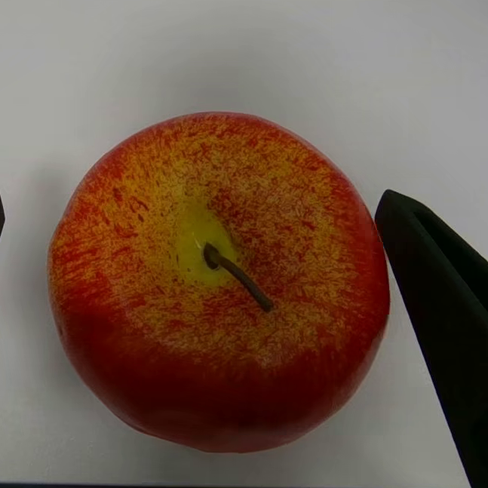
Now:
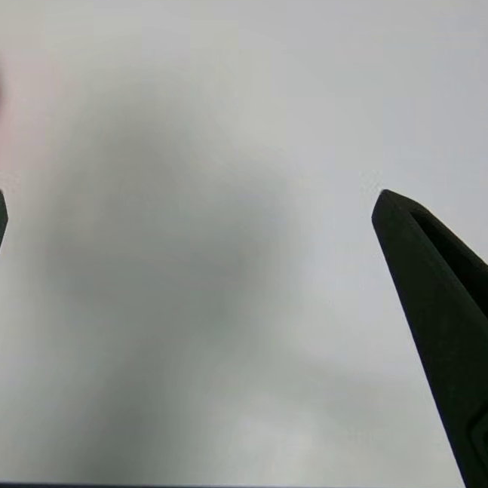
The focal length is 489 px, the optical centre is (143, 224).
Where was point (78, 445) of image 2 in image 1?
out of view
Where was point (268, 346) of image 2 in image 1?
out of view
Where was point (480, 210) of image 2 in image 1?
out of view
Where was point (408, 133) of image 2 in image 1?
out of view
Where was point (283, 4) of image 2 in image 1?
out of view
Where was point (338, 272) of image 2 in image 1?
out of view
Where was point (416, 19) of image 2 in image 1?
out of view
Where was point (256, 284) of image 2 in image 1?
out of view
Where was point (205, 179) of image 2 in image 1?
out of view
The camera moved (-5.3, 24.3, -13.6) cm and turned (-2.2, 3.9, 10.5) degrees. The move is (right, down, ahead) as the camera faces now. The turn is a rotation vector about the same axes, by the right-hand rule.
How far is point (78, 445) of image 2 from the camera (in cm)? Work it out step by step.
Match in image 1: out of view, so can't triangulate
Depth by eye ≈ 25.1 cm
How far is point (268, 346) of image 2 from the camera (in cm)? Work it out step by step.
Match in image 1: out of view, so can't triangulate
Depth by eye ≈ 25.9 cm
